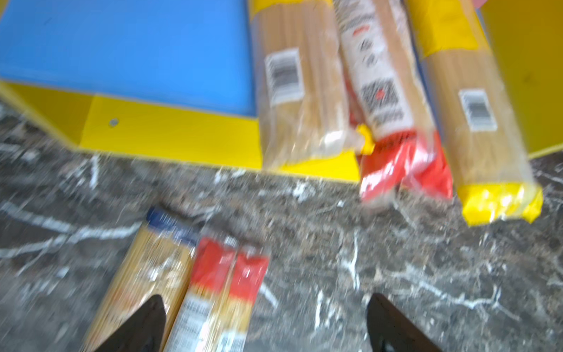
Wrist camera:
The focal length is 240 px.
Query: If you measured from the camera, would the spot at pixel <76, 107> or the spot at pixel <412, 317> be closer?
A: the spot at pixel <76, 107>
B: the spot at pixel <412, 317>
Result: A
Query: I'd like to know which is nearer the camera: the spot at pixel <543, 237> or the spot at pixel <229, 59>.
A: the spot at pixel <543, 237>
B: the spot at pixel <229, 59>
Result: B
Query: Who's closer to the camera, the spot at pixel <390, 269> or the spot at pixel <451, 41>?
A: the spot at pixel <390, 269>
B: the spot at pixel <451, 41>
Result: B
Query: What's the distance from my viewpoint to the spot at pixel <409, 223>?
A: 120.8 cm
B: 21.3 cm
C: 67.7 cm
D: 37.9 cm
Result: D
